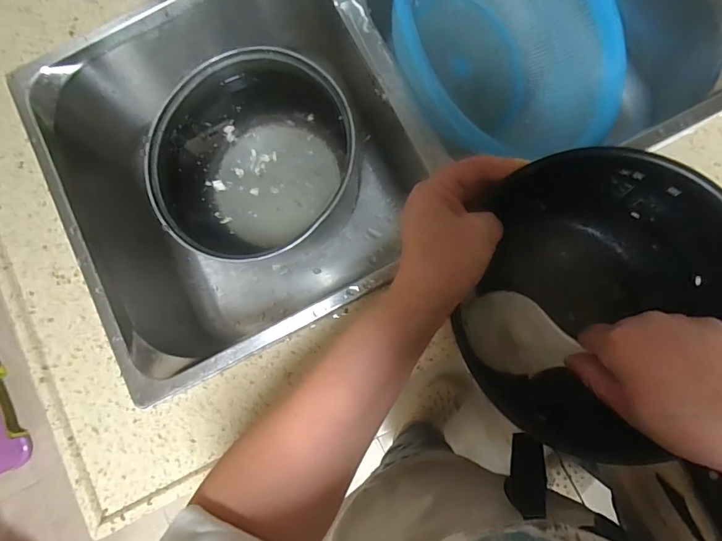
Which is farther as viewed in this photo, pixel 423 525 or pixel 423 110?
pixel 423 110

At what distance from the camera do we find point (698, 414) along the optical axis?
229 millimetres

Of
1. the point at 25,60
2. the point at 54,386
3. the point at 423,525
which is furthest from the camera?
the point at 25,60

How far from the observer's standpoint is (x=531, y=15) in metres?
0.56

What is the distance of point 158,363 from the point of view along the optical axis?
41.5cm

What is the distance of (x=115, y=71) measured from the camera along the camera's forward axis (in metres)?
0.51

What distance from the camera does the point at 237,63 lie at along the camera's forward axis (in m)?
0.51

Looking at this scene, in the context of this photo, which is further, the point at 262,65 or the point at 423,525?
the point at 262,65

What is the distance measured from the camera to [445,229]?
0.890 ft

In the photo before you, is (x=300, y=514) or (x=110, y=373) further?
(x=110, y=373)

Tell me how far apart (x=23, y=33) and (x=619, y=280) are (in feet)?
2.19

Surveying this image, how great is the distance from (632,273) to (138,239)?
52.8 cm

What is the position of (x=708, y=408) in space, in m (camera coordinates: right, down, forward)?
(0.177, 0.070, 0.227)

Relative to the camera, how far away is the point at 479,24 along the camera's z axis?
55.9cm

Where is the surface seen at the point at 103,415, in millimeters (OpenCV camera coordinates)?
(-247, 139, 428)

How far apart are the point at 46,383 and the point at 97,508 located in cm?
13.1

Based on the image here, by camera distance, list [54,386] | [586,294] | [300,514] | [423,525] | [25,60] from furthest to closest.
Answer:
1. [25,60]
2. [54,386]
3. [586,294]
4. [423,525]
5. [300,514]

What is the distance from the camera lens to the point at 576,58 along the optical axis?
552mm

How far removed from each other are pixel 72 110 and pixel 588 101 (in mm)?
587

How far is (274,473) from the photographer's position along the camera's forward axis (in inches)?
10.39

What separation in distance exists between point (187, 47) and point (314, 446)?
1.604ft

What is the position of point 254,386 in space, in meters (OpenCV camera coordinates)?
(-0.100, 0.109, 0.418)

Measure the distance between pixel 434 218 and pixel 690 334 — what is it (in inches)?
6.18
